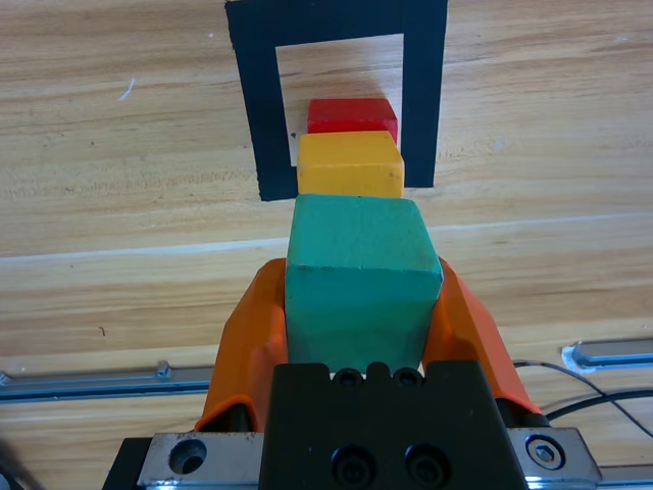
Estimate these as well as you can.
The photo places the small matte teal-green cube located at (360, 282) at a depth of 11 centimeters.
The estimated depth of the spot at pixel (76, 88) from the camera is 20 centimeters.
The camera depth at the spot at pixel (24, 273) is 27 centimeters.
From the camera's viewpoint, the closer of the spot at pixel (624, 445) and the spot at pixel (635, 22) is the spot at pixel (635, 22).
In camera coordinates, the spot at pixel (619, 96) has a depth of 21 centimeters.
